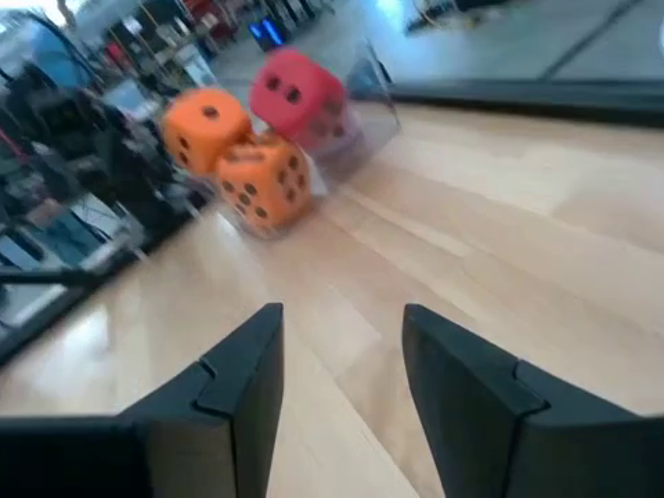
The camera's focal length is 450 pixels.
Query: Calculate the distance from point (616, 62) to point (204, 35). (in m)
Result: 3.77
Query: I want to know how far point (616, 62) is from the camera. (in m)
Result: 1.93
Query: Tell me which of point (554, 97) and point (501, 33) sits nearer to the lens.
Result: point (554, 97)
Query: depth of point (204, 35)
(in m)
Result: 4.42
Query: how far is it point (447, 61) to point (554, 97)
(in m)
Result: 2.72
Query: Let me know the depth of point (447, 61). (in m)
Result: 2.85
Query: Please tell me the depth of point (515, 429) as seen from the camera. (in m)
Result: 0.06
